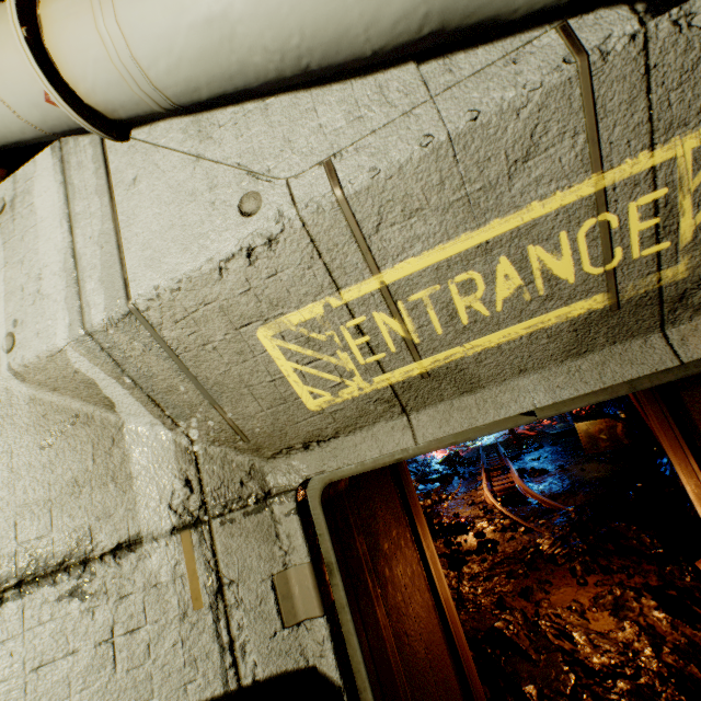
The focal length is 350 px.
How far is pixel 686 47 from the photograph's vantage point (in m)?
0.76

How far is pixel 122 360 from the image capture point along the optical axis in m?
1.25

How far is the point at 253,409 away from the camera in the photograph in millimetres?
1340

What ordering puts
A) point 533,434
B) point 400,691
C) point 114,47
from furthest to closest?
point 533,434 → point 400,691 → point 114,47

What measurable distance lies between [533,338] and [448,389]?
0.32 m

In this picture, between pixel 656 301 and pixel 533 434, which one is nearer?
pixel 656 301

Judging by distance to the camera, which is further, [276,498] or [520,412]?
[276,498]

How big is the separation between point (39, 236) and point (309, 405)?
1.23m

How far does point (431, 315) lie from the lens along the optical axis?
1107 millimetres

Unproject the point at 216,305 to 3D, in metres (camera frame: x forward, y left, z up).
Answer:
(1.12, 0.43, 0.15)

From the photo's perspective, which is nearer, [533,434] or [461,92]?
[461,92]

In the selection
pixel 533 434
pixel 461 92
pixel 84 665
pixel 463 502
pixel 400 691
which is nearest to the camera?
pixel 461 92

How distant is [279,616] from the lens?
4.35ft

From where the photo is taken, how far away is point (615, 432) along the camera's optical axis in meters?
9.84

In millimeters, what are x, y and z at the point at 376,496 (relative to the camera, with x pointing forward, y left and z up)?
(2297, -169, -958)

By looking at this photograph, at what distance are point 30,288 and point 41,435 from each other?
0.55m

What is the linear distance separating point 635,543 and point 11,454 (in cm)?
633

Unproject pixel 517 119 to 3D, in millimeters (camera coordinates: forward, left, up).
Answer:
(836, -398, 550)

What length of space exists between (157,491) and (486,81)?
66.0 inches

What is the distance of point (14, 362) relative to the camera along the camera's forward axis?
1294 millimetres

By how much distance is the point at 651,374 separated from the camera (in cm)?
118

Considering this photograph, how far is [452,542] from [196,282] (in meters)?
7.14

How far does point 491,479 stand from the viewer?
10867 mm
